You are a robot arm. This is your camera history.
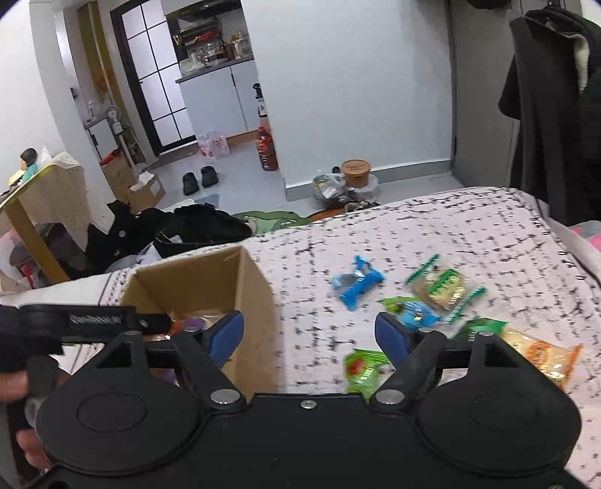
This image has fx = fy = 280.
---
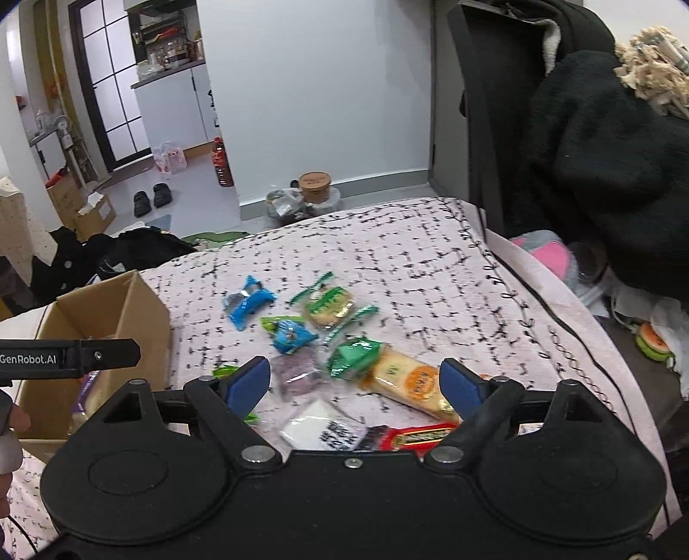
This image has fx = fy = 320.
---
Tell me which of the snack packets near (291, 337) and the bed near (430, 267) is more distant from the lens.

The bed.

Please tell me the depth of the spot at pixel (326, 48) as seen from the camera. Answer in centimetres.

Approx. 101.7 cm.

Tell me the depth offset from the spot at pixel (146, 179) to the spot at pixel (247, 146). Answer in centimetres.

Approx. -80.2 cm.

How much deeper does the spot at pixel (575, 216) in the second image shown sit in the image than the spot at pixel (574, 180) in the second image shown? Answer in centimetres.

Approx. 4.7 cm.

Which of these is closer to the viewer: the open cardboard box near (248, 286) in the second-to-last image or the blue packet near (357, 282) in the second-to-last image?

The open cardboard box.

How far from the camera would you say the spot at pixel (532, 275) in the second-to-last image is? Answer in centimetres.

Approx. 26.9 cm.

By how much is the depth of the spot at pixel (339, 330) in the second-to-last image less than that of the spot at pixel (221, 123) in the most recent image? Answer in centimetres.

84.0 cm.

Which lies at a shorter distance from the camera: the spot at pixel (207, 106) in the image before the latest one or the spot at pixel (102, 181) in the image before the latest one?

The spot at pixel (102, 181) in the image before the latest one.

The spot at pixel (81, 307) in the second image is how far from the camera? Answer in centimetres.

Approx. 29.5 cm.

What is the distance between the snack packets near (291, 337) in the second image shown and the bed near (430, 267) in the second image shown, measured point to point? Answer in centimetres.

Approx. 18.6 cm.

